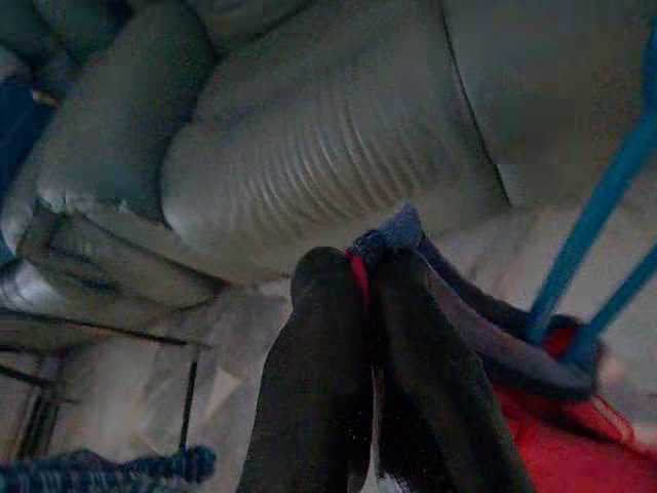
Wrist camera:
- Depth ordering question: point (262, 319) in front of point (335, 161) relative to the camera?
= No
- How do point (145, 440) and point (368, 264) compare, which is closer to the camera?
= point (368, 264)
- I want the one farther from the camera, point (217, 243) or point (241, 321).
= point (241, 321)
